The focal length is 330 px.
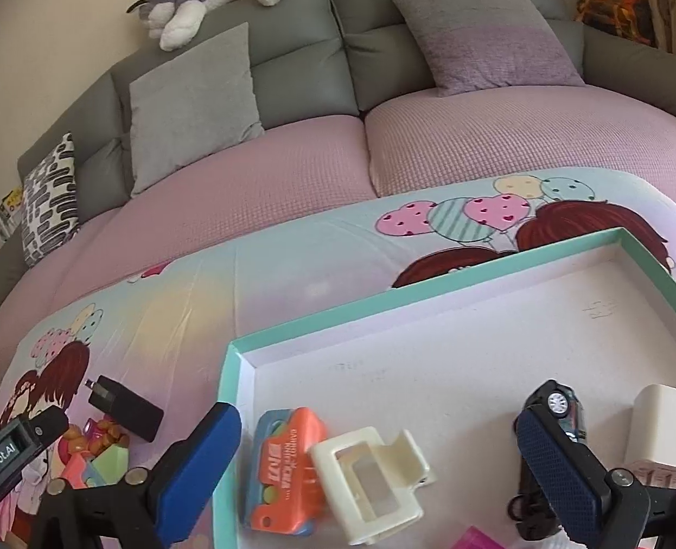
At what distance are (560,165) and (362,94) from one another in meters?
0.619

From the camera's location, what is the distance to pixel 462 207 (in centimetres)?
29.2

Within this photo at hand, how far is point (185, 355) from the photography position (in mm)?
262

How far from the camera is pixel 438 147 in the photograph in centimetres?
43.3

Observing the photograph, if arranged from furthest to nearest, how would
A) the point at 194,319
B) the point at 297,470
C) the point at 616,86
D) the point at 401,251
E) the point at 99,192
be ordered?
the point at 99,192
the point at 616,86
the point at 194,319
the point at 401,251
the point at 297,470

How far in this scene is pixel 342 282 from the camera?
10.43 inches

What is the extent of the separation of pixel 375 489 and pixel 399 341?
98mm

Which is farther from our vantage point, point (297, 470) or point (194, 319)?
point (194, 319)

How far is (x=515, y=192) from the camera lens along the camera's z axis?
0.291 meters

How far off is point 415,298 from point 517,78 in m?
0.719

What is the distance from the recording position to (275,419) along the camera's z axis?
0.169 m

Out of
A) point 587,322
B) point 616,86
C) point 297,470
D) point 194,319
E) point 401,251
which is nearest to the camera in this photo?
point 297,470

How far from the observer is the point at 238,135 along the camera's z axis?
73.6 centimetres

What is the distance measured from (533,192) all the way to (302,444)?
298mm

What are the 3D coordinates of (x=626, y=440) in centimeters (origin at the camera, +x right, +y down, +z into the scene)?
(14.6, 8.2, 10.6)

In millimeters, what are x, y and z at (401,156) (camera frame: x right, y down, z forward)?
(89, -175, 464)

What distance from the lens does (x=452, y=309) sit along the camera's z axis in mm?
205

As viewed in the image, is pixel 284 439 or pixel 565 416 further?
pixel 284 439

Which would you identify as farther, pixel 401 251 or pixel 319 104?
pixel 319 104

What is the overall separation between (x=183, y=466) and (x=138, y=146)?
93.2 centimetres

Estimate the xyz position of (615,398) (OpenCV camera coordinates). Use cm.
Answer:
(14.9, 6.4, 12.5)

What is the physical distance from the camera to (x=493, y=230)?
25.4cm

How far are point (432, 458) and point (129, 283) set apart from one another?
17.24 inches
